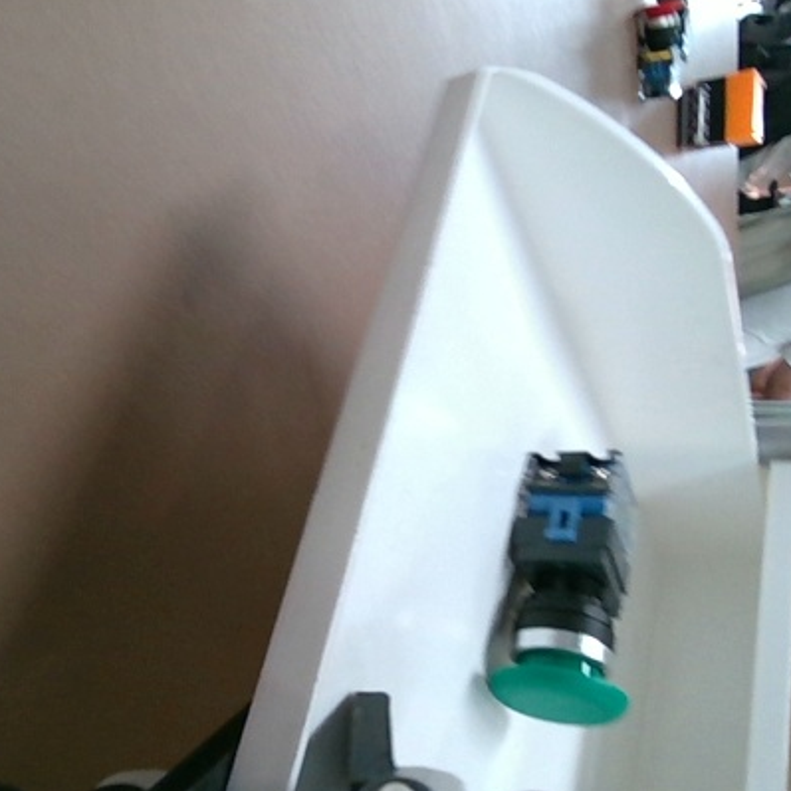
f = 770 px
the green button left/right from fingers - Right 0.065 m.
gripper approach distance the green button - 0.059 m.
